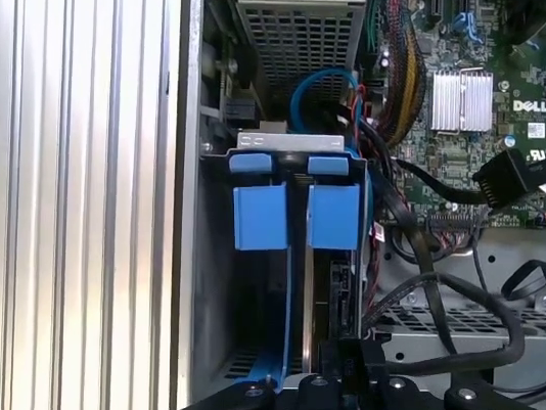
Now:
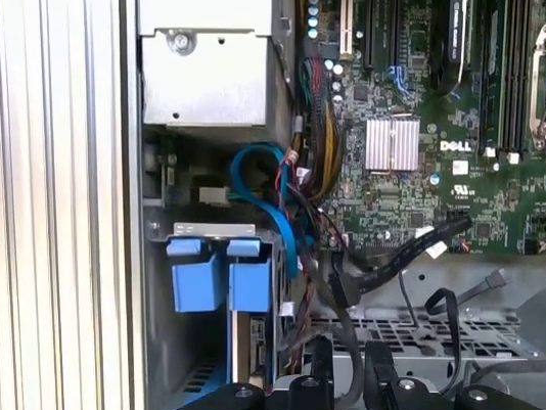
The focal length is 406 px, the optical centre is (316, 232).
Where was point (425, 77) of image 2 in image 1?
[496, 29]
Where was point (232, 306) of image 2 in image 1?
[311, 240]
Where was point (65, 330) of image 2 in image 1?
[69, 322]
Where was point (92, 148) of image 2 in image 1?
[114, 110]
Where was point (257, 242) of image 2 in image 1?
[345, 159]
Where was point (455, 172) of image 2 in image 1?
[531, 135]
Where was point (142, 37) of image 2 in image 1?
out of view
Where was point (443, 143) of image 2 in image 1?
[516, 103]
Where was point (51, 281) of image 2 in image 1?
[56, 263]
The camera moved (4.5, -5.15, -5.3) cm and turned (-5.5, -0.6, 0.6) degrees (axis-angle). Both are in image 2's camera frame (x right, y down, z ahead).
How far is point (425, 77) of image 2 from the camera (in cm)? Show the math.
Same point in image 1: (496, 29)
Lens distortion: small
With the camera's turn undone = (496, 29) rotated by (5.5, 0.6, -0.6) degrees = (509, -26)
Parallax in y = -26 - 77 = -103 px
Pixels from centre = -26 - 232 = -258 px
Depth = (focal length × move down - pixels from centre × move ahead) / parallax = (406 × (-5.15) - (-258) × (-5.3)) / (-103) = (-2090.9 - 1367.4) / (-103) = -3458.3 / (-103) = 33.6 cm
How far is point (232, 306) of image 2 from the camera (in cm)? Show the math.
Same point in image 1: (311, 240)
Lens distortion: small
With the camera's turn undone = (311, 240) rotated by (5.5, 0.6, -0.6) degrees = (315, 201)
Parallax in y = 201 - 306 = -105 px
Pixels from centre = 201 - 232 = -31 px
Depth = (focal length × move down - pixels from centre × move ahead) / parallax = (406 × (-5.15) - (-31) × (-5.3)) / (-105) = (-2090.9 - 164.3) / (-105) = -2255.2 / (-105) = 21.5 cm
